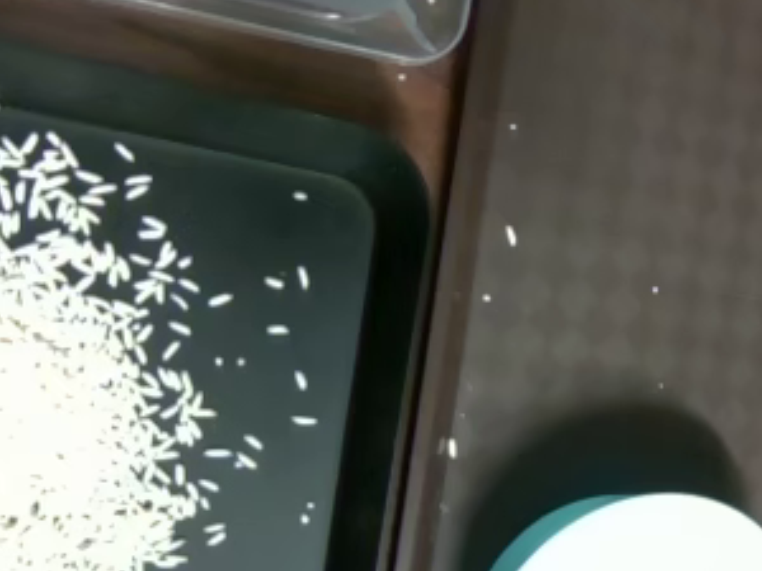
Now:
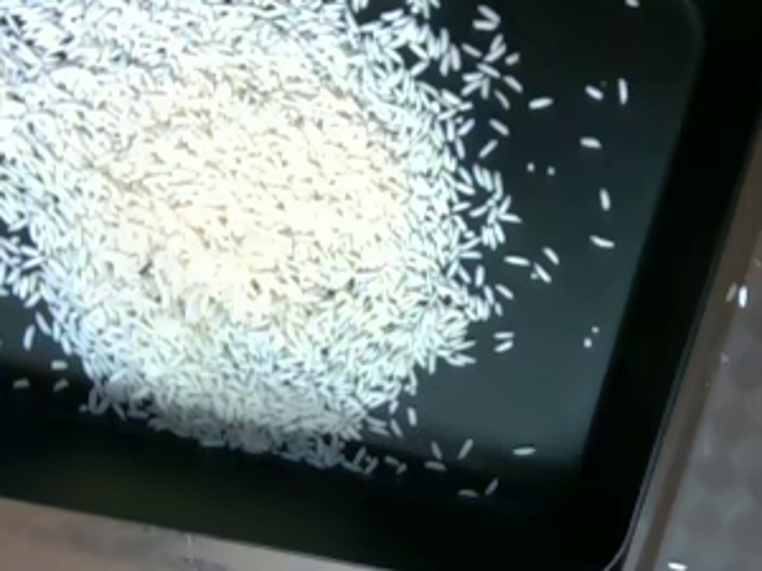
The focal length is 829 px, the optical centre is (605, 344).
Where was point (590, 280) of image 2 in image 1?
[297, 458]
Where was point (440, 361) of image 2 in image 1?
[148, 567]
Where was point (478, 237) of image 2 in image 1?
[173, 437]
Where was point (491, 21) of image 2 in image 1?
[157, 230]
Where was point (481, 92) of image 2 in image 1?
[156, 298]
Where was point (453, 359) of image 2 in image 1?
[162, 561]
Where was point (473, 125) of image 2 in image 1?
[152, 330]
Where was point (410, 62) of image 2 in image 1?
[74, 278]
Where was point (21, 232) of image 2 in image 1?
out of view
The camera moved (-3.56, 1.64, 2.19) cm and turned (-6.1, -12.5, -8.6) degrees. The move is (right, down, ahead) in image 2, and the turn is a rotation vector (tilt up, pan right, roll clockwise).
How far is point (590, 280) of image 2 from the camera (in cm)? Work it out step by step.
Same point in image 1: (297, 458)
Lens distortion: small
Without the rotation = (297, 458) rotated by (6.1, 12.5, 8.6) degrees = (485, 334)
Shift in x = 485 - 590 = -105 px
Pixels from centre = 485 - 605 = -120 px
Depth = (focal length * move right - pixels from centre * move ahead) / shift = (829 * (-3.56) - (-120) * 2.19) / (-105) = (-2951.24 - (-262.8)) / (-105) = -2688.44 / (-105) = 25.6 cm
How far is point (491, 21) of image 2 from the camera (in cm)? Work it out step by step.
Same point in image 1: (157, 230)
Lens distortion: small
Without the rotation = (157, 230) rotated by (6.1, 12.5, 8.6) degrees = (388, 103)
Shift in x = 388 - 491 = -103 px
Pixels from centre = 388 - 605 = -217 px
Depth = (focal length * move right - pixels from centre * move ahead) / shift = (829 * (-3.56) - (-217) * 2.19) / (-103) = (-2951.24 - (-475.23)) / (-103) = -2476.01 / (-103) = 24.0 cm
